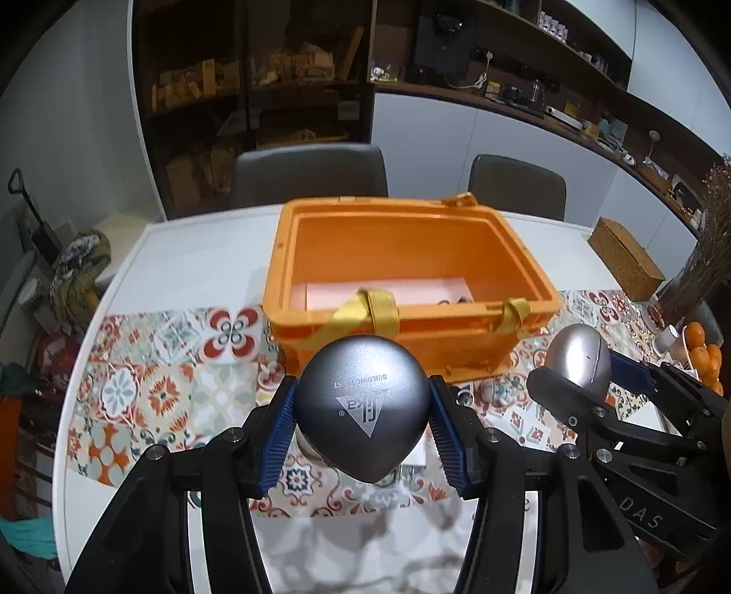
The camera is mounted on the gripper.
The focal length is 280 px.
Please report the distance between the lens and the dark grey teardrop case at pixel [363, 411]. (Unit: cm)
Roughly 9.2 cm.

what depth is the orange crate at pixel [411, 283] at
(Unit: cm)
Looks like 43.0 cm.

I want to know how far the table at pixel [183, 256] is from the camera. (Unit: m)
The camera is 0.471 m from the table at pixel [183, 256].

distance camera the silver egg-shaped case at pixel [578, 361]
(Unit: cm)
11.3 cm.

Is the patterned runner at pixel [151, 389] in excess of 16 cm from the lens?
yes

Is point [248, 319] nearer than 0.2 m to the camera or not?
no

